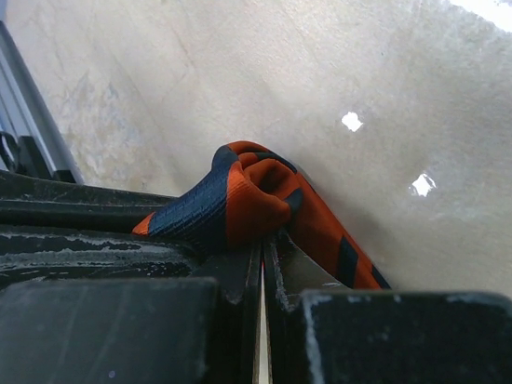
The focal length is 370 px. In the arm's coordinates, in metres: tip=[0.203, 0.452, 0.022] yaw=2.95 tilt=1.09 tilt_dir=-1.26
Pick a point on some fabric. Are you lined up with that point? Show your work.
Fabric: at (253, 193)
Where the gripper would land if lowered vertically: (262, 219)
Offset right in the picture ≈ 0.041 m (as if seen from straight overhead; perspective puts the point's pixel left of the landing spot)
Offset up in the picture ≈ 0.013 m
Picture right, in the arm's axes = (cos(yaw), sin(yaw)) = (cos(2.95), sin(2.95)) = (-0.982, 0.190)
Picture up, in the arm's axes = (-sin(yaw), cos(yaw)) = (-0.190, -0.982)
Move = offset right * picture right + offset up * picture up = 0.041 * (-0.982, 0.190) + 0.013 * (-0.190, -0.982) = (-0.043, -0.005) m
Goal = tip + move = (0.203, 0.452) + (-0.043, -0.005) = (0.160, 0.447) m
Distance to move = sqrt((-0.043)^2 + (-0.005)^2) = 0.043 m
Lined up (within 0.02 m)? 0.043 >= 0.02, so no
